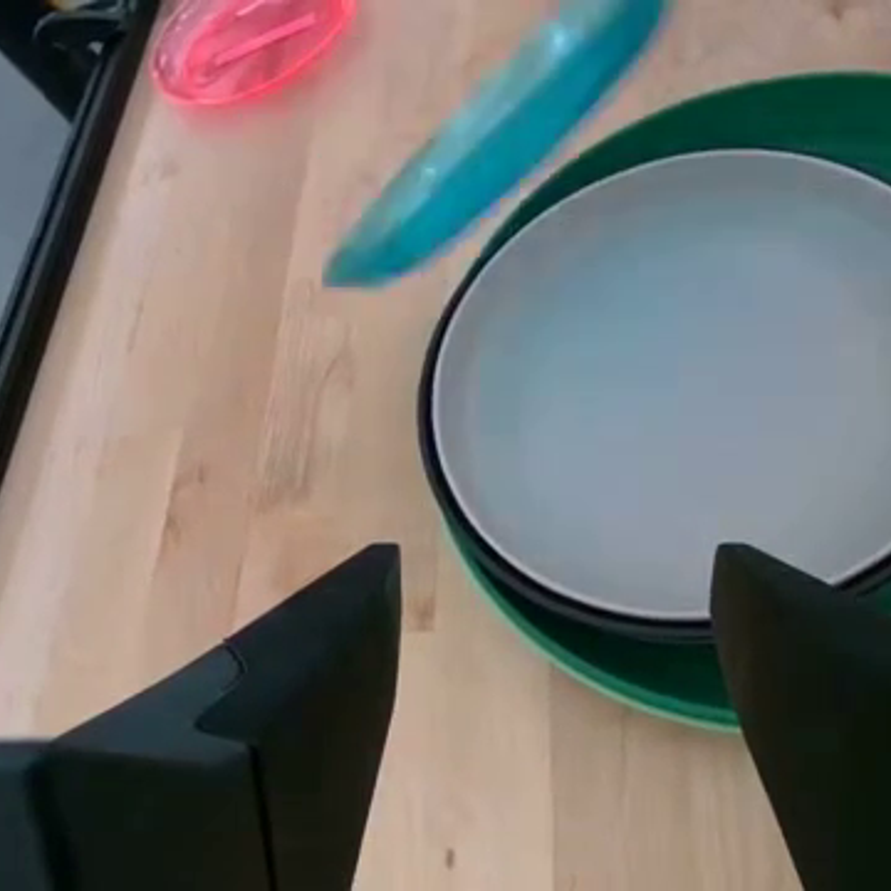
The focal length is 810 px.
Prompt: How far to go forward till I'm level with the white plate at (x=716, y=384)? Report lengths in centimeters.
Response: 18.6cm in the pointing direction.

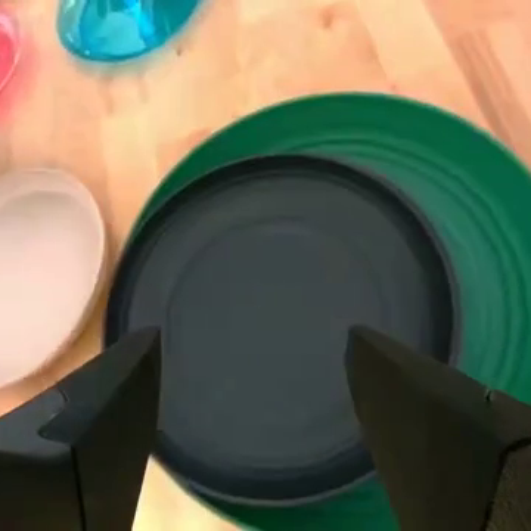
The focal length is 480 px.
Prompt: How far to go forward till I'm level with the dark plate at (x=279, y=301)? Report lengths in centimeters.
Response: 16.5cm in the pointing direction.

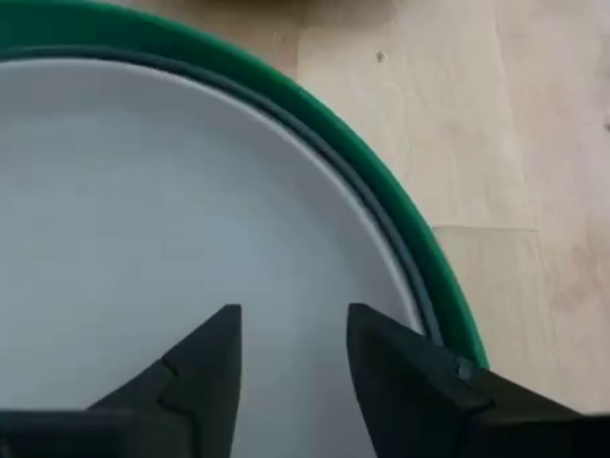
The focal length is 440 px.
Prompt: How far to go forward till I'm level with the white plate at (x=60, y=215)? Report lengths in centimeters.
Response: 3.4cm in the pointing direction.

